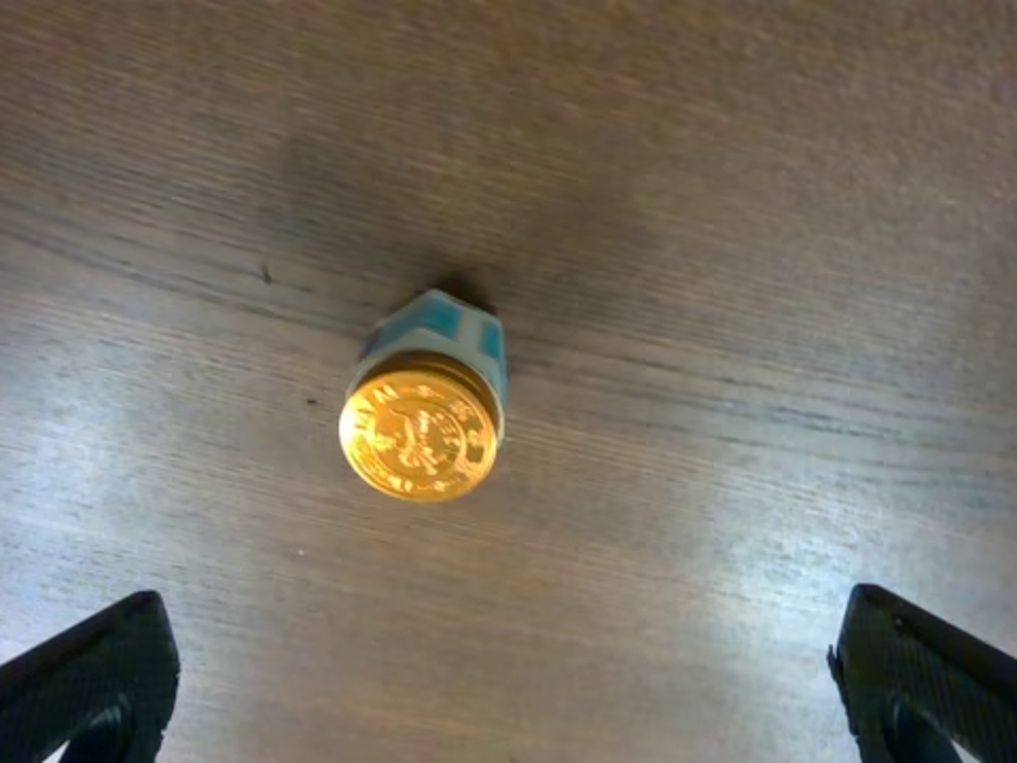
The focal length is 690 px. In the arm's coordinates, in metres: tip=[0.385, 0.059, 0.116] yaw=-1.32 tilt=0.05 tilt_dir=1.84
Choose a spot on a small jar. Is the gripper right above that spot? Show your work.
Small jar: pixel (422, 414)
Going straight down, the gripper lands at: (529, 310)
Error right in the image ≈ -0.024 m
Error up in the image ≈ -0.008 m
Image right, in the arm's axes = (cos(yaw), sin(yaw)) = (cos(-1.32), sin(-1.32)) = (0.248, -0.969)
Image up, in the arm's axes = (-sin(yaw), cos(yaw)) = (0.969, 0.248)
Move = error right × image right + error up × image up = -0.024 × (0.248, -0.969) + (-0.008) × (0.969, 0.248) = (-0.014, 0.021) m
Target = tip + move = (0.385, 0.059) + (-0.014, 0.021) = (0.371, 0.080) m
Distance to move = √((-0.014)² + 0.021²) = 0.025 m
Lined up (within 0.02 m)? 0.025 ≥ 0.02, so no
